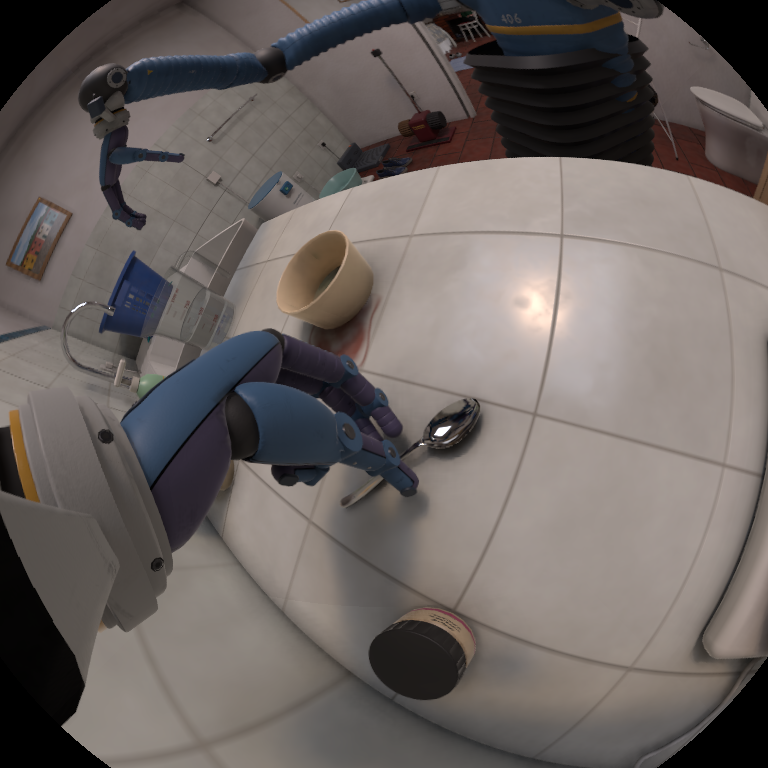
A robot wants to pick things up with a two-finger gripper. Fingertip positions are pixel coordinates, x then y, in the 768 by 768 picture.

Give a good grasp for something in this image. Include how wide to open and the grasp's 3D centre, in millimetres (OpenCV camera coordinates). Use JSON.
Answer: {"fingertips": [[384, 613], [478, 674]], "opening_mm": 86, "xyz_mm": [33, 184, 138]}

